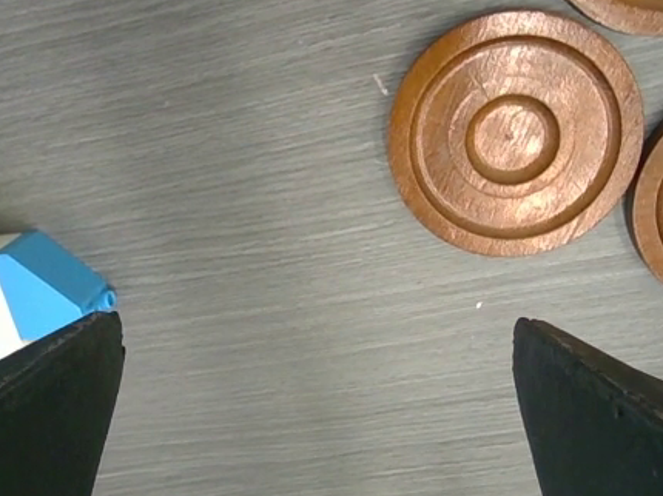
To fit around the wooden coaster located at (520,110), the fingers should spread 11cm.
